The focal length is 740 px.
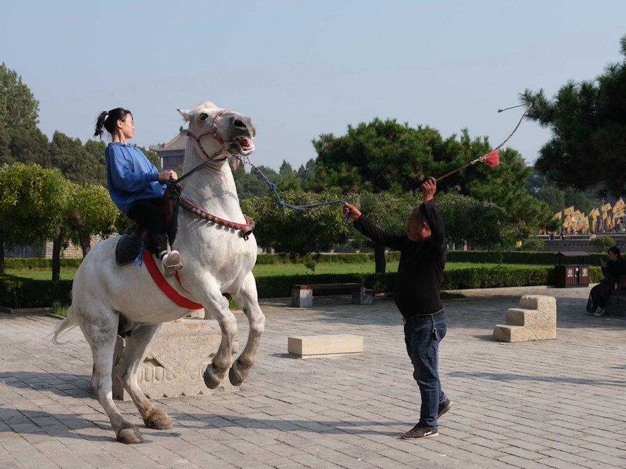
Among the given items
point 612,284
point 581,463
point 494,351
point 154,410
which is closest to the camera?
point 581,463

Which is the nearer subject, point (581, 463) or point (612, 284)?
point (581, 463)

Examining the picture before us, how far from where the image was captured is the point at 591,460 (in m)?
5.69

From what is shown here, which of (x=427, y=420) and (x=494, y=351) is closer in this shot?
(x=427, y=420)

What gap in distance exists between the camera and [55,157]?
2972 inches

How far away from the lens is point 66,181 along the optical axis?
20.4 metres

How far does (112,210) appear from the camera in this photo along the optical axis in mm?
20174

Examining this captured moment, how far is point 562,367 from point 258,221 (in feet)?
38.6

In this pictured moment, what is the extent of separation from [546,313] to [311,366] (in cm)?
523

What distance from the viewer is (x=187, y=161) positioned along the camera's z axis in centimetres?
624

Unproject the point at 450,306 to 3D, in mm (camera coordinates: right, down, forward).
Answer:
(3893, 2028, 20894)

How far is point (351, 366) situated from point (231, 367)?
15.9 ft

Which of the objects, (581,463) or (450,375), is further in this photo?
(450,375)

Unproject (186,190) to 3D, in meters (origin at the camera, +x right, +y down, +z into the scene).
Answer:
(-1.04, -0.36, 6.07)

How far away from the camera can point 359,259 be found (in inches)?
2013

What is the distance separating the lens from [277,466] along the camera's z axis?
5.56m

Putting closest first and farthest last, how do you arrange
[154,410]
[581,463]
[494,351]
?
[581,463], [154,410], [494,351]

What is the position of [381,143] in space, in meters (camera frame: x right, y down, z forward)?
(2.38, -3.19, 25.83)

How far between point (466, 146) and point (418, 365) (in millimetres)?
20370

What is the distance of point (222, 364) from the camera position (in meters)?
5.76

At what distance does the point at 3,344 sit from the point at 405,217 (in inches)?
474

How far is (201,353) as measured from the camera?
860 centimetres

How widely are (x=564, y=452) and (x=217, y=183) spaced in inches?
139
